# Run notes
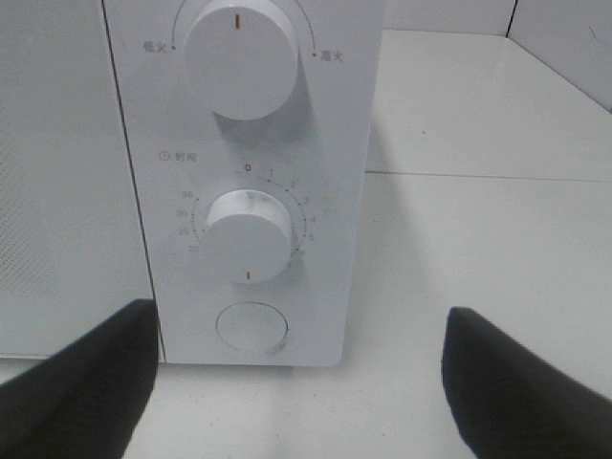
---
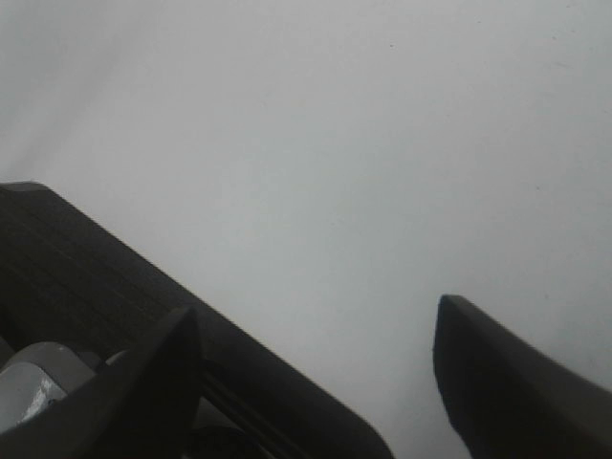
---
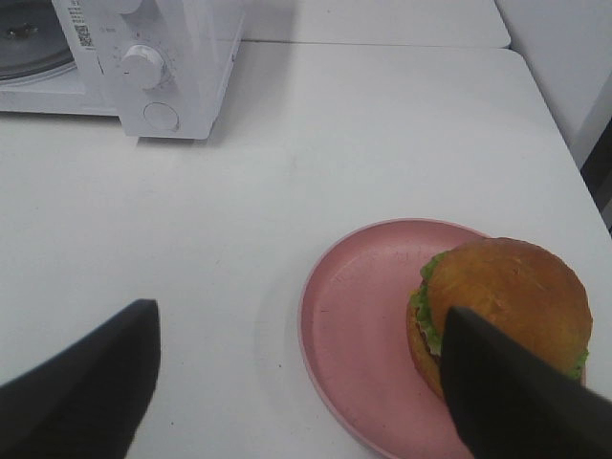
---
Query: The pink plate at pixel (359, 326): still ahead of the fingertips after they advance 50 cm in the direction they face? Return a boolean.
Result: False
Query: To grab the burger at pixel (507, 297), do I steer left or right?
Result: Right.
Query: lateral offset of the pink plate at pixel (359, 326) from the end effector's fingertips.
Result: Right: 4.6 cm.
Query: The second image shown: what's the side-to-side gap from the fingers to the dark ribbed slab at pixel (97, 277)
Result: Left: 13.4 cm.
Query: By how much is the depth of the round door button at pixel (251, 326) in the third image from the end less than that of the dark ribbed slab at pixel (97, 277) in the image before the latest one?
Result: 7.8 cm.
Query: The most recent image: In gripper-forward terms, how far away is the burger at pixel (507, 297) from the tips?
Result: 15.0 cm.
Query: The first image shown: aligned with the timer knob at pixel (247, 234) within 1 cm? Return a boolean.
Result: False
